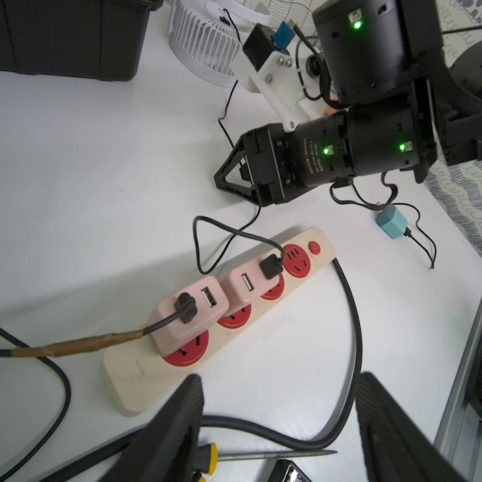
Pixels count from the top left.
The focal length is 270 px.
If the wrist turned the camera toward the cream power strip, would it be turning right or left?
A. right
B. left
B
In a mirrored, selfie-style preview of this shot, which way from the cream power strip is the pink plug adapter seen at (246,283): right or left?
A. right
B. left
B
